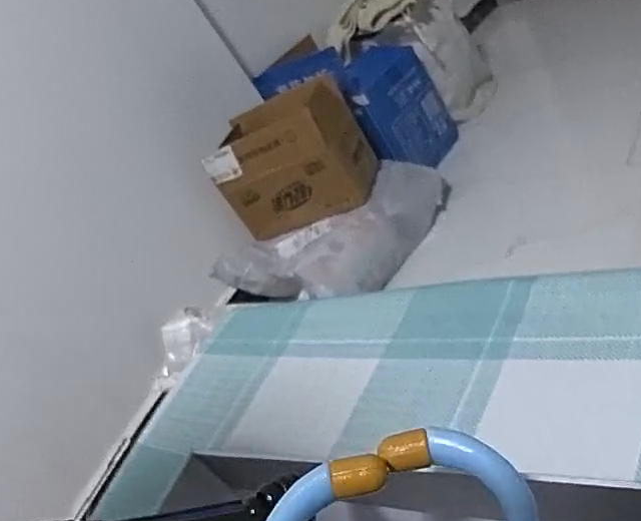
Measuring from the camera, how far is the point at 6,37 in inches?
38.63

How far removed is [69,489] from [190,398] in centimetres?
80.1

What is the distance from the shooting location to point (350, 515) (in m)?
0.20

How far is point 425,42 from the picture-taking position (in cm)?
140.8

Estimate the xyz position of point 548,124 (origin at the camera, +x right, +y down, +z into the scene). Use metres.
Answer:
(0.504, -0.326, 1.324)

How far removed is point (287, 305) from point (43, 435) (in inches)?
31.36

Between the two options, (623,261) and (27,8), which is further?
(27,8)

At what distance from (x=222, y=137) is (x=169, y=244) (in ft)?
0.89

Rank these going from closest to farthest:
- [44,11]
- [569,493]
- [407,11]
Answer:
1. [569,493]
2. [44,11]
3. [407,11]

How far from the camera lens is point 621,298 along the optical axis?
0.822 feet

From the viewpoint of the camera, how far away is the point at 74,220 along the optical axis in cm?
107.4

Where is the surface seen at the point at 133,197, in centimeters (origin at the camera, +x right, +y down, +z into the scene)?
(-36.2, -13.1, 116.4)

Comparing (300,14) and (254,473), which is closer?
(254,473)

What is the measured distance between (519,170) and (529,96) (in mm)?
375

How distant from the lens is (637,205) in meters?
0.95

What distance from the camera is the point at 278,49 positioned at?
146.9cm

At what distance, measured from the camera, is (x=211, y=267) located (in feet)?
4.20

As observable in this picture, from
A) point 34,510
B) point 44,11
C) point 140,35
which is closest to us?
point 34,510

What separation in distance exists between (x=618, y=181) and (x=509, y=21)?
1302mm

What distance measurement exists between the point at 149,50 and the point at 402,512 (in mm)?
1211

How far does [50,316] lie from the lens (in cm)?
102.8

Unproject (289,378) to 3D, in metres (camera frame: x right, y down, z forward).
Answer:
(-0.017, 0.065, 0.339)
